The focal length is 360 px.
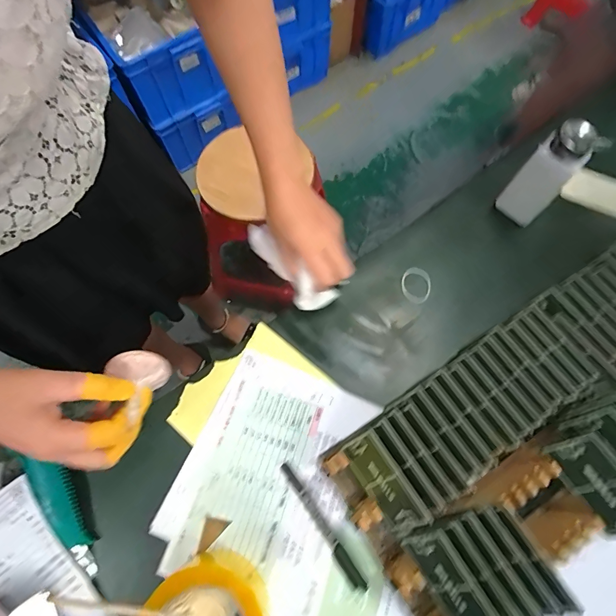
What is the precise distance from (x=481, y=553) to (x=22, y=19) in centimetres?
44.6

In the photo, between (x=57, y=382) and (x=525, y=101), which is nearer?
(x=57, y=382)

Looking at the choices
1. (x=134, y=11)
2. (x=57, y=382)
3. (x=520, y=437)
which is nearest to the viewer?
(x=57, y=382)

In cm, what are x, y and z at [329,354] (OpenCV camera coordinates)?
(2.6, 5.8, 45.0)

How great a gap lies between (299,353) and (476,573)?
261 mm

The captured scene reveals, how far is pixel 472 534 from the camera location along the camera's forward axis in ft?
0.92

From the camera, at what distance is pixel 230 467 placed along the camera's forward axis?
0.40 m

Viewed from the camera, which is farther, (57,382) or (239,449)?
(239,449)

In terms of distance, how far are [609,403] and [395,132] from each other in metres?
1.54

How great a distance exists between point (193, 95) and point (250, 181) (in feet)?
1.89

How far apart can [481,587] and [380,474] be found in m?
0.10

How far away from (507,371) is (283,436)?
239 millimetres

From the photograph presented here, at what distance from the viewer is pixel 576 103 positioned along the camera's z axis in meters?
1.08

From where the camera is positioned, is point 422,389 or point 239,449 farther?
point 239,449

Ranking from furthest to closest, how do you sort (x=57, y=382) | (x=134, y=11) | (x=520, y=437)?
(x=134, y=11), (x=520, y=437), (x=57, y=382)

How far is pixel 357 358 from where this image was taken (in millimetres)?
440

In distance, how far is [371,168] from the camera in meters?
1.50

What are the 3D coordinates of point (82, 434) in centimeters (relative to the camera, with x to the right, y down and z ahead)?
(-17.4, 9.8, 28.2)

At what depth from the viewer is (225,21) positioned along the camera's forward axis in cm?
32.5

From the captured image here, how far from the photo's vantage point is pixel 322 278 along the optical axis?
15.48 inches

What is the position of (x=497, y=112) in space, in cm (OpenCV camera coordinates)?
(77.0, -79.4, 148.0)

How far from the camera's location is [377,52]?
1.68m

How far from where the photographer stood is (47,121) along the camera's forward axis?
0.34 m
